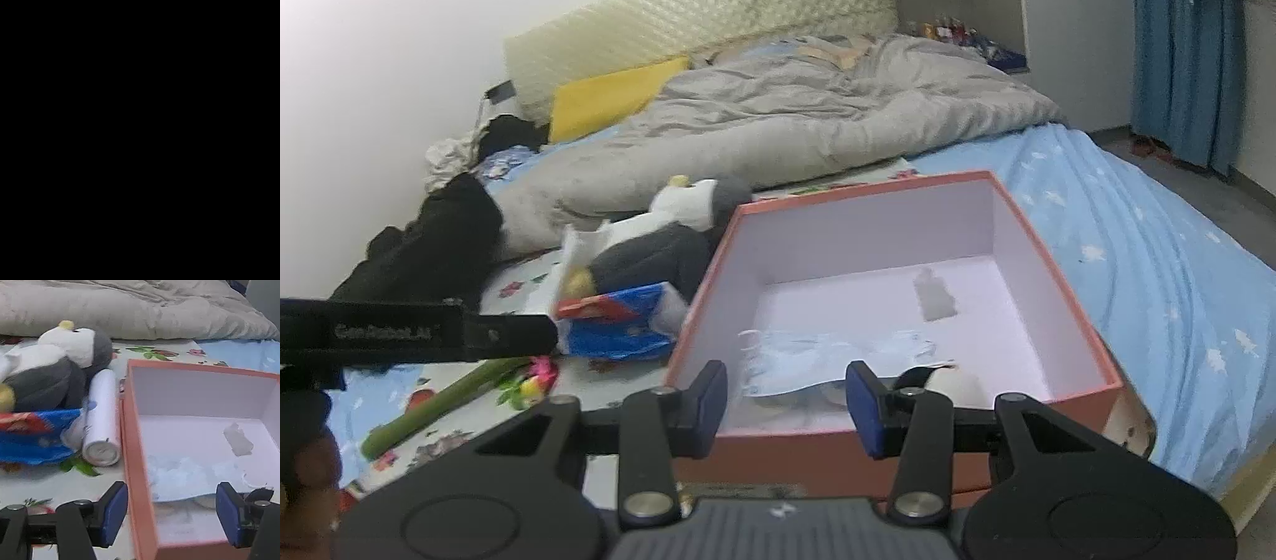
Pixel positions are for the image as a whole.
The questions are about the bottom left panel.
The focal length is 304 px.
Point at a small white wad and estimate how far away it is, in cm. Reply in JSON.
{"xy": [237, 439], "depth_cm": 55.8}
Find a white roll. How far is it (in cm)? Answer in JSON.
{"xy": [103, 416], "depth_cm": 47.2}
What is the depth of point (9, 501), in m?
0.370
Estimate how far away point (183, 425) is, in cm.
57.5
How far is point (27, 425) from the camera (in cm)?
37.4
